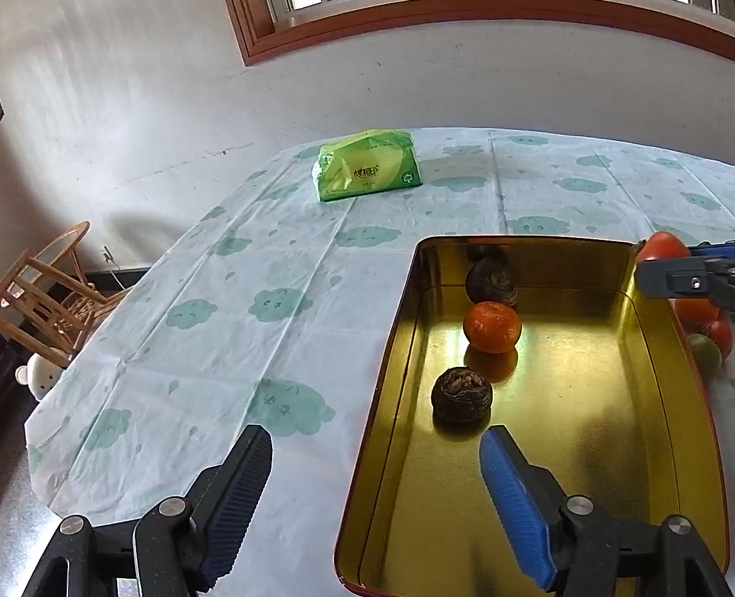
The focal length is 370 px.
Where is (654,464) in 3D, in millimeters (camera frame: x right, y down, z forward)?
(165, 91, 151)

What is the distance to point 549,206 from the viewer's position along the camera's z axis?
373 millimetres

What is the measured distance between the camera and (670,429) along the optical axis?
15.8 centimetres

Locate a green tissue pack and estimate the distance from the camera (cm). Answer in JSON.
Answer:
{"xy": [369, 172], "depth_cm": 45.4}

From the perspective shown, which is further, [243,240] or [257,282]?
[243,240]

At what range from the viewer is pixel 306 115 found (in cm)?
92.9

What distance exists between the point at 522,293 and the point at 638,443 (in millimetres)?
147

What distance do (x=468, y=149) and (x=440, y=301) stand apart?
14.08 inches

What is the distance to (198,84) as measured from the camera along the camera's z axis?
0.94 meters

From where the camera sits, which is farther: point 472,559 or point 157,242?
point 157,242

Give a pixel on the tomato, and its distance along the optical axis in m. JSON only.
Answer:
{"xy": [662, 247], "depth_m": 0.161}

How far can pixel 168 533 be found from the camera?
0.196ft

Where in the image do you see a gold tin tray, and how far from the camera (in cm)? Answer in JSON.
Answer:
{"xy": [676, 444], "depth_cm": 14.7}

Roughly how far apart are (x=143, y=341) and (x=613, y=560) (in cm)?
41.0

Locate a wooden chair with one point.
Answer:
(41, 299)

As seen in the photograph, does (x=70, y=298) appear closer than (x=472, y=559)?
No

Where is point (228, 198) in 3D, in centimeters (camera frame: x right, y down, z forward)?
(-23.8, -17.6, 59.7)

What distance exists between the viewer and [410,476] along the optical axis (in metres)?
0.19

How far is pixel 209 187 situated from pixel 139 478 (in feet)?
3.85

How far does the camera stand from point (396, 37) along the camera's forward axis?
729 millimetres

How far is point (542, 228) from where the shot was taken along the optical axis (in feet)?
1.13

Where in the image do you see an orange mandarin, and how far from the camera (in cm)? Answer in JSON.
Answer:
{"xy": [492, 327], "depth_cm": 22.3}
